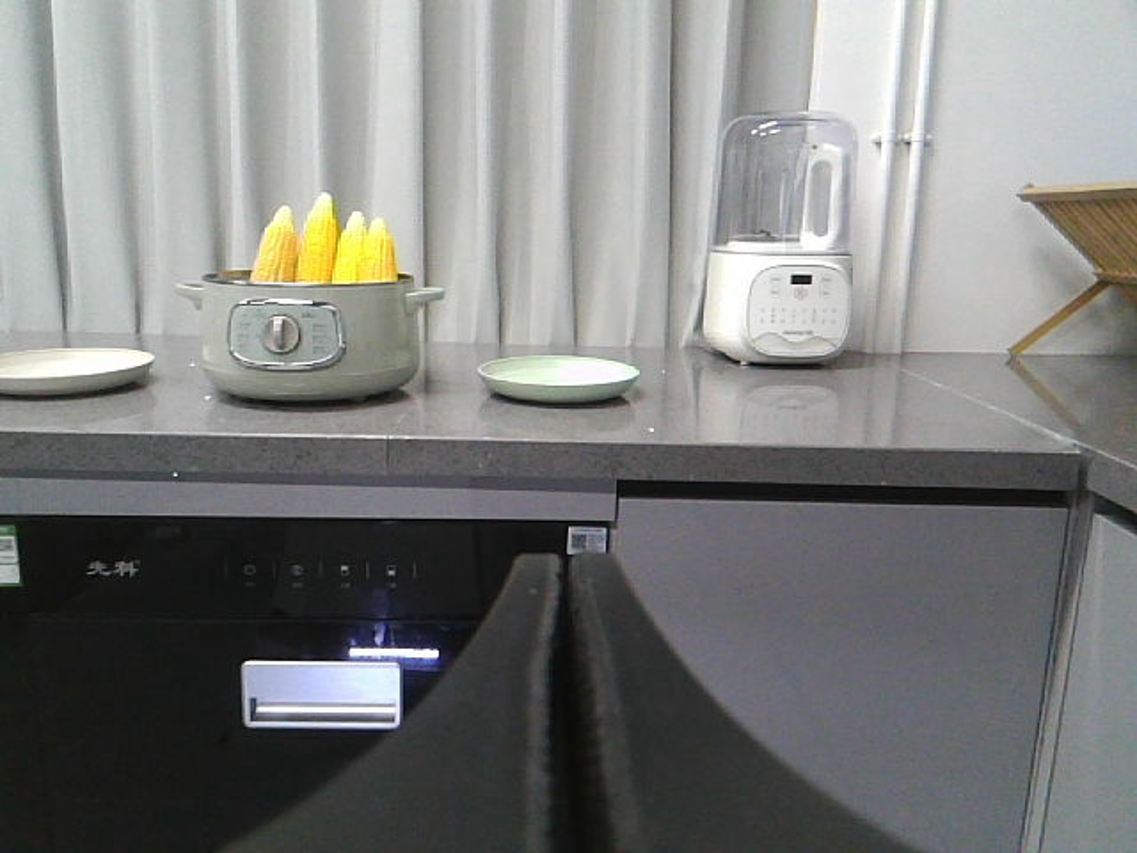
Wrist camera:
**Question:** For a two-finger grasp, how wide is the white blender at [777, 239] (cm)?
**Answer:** approximately 21.3 centimetres

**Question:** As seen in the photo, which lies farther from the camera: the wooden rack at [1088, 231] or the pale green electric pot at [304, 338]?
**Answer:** the wooden rack

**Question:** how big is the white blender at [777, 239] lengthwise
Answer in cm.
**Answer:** approximately 36.1 centimetres

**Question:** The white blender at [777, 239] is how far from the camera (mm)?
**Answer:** approximately 1330 millimetres

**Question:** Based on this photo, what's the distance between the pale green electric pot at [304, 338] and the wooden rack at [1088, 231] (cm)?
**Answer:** approximately 113.6 centimetres

